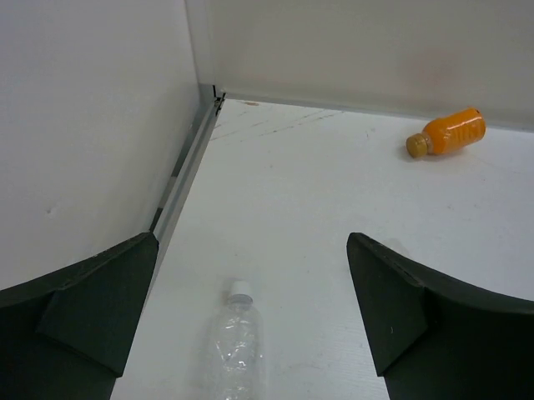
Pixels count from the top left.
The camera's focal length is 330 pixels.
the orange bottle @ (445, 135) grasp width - 0.059 m
